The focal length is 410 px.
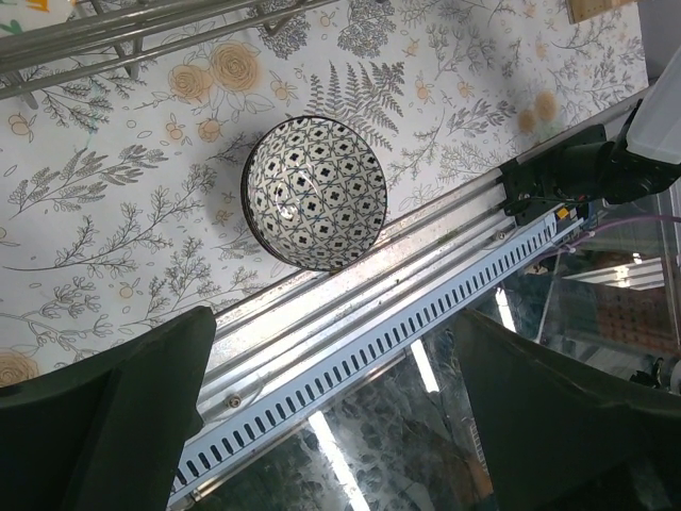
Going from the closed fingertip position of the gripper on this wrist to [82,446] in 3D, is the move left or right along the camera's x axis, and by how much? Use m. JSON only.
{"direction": "left", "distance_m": 0.043}

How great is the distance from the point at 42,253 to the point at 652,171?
0.54 metres

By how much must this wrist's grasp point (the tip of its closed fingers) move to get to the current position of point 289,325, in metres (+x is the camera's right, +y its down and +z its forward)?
(-0.046, 0.041, 0.236)

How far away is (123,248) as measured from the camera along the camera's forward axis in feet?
1.04

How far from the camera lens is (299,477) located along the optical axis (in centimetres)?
40.4

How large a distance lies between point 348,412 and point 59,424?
38.2 cm

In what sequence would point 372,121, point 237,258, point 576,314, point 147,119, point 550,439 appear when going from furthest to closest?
point 576,314 > point 372,121 > point 237,258 > point 147,119 > point 550,439

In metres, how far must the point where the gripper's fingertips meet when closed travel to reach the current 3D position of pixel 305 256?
0.16

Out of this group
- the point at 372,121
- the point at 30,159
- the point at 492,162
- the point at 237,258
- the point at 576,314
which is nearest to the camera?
the point at 30,159

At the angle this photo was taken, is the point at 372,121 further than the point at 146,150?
Yes

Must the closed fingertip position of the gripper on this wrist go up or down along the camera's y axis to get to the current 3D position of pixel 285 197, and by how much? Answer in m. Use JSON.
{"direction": "up", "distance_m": 0.064}

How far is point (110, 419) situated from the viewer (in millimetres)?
82

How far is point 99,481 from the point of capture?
0.259ft

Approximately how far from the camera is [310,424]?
0.40 meters

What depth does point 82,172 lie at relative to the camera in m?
0.30

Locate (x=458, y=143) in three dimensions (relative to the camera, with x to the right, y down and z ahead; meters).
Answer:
(0.127, -0.131, 0.456)

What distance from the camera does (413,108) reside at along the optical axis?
1.392ft

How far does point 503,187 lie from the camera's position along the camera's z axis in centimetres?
49.6

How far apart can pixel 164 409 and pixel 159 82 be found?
289 mm

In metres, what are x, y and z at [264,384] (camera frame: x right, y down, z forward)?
(-0.072, 0.113, 0.379)

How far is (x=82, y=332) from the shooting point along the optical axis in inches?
12.14

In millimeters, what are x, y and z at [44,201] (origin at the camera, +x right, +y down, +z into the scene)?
(-212, -42, 290)

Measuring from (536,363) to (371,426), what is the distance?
378 mm

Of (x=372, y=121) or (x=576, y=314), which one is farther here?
(x=576, y=314)

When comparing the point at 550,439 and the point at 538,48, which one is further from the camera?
the point at 538,48

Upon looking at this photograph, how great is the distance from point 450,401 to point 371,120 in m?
0.33

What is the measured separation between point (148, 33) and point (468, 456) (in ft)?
1.74
